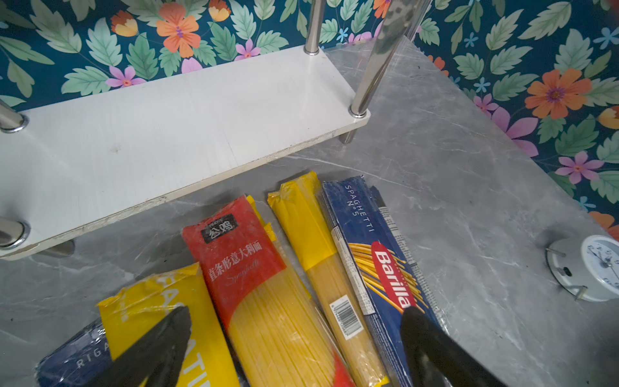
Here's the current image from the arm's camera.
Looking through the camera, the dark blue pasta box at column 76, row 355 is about 19.7 cm away.
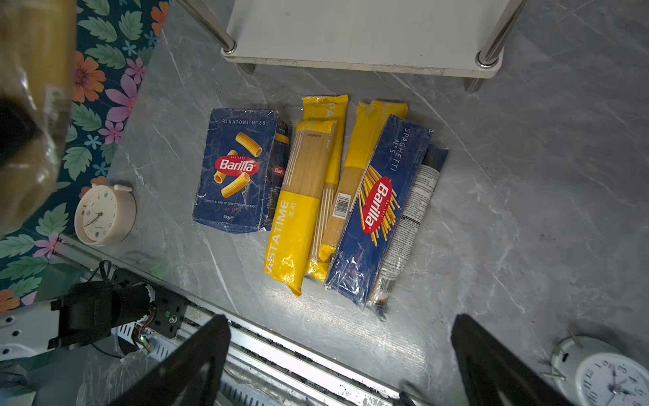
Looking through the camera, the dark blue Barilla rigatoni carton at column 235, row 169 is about 40.7 cm away.
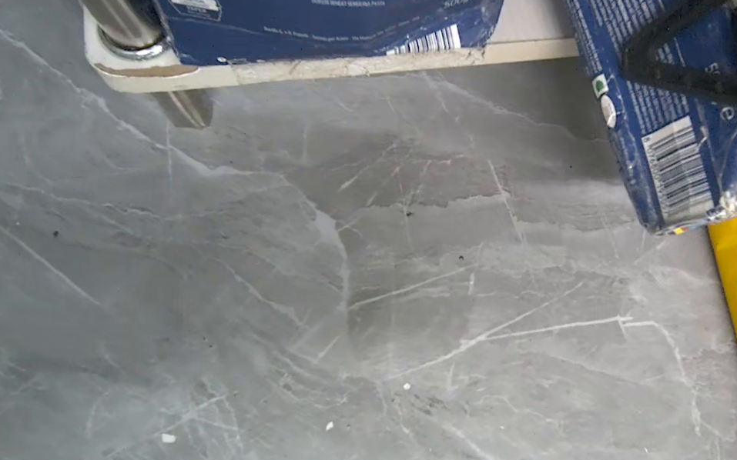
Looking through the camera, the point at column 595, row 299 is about 27.3 cm away.
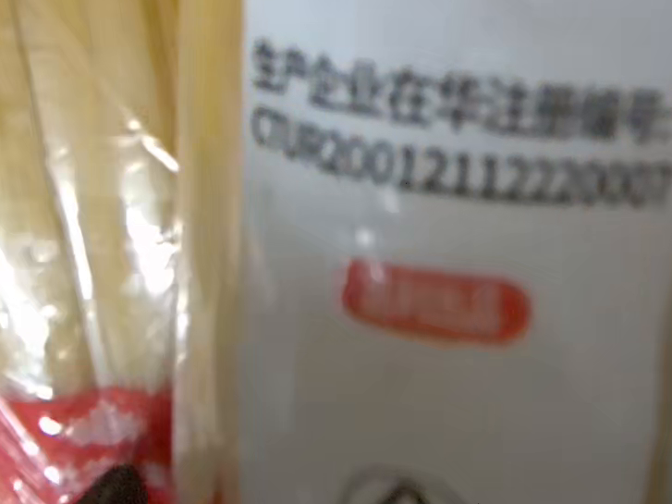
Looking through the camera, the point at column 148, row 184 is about 7.8 cm away.
